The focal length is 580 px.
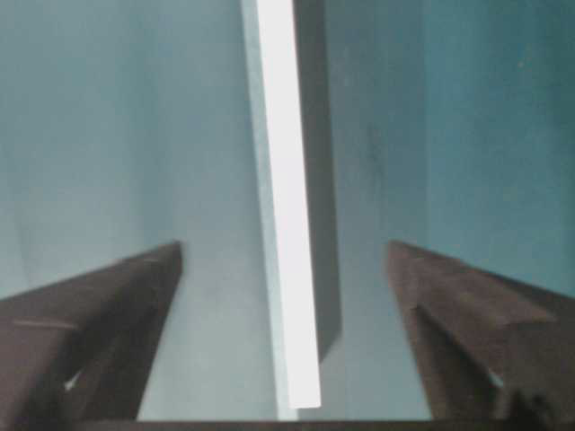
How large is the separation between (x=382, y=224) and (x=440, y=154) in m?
0.048

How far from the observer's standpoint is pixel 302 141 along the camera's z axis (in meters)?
0.309

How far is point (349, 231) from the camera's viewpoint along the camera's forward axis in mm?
320

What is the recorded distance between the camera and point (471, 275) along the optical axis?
0.116m

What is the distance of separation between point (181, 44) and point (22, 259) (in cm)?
15.0

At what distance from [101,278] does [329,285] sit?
22.7cm

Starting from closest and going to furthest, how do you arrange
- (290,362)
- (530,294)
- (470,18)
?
(530,294) < (470,18) < (290,362)

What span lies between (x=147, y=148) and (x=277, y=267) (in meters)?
0.096

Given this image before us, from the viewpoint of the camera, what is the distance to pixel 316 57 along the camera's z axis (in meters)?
0.298

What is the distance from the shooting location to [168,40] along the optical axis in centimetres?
29.8

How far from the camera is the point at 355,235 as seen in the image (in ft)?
1.052

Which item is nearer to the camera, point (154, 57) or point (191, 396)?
point (154, 57)

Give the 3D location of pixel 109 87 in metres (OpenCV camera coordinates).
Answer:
(-0.091, -0.071, 0.304)

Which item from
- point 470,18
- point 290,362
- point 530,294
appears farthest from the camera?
point 290,362

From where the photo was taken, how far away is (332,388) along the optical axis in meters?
0.346

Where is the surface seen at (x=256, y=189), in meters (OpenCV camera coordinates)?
(-0.015, -0.018, 0.317)

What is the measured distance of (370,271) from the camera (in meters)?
0.325

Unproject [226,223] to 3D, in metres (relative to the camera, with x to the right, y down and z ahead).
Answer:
(-0.031, 0.000, 0.321)

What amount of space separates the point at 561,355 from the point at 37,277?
31.0cm

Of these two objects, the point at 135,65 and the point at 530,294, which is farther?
the point at 135,65

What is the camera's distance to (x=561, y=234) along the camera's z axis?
12.25 inches

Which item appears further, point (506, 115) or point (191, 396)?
point (191, 396)

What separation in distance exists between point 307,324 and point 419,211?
0.291 feet
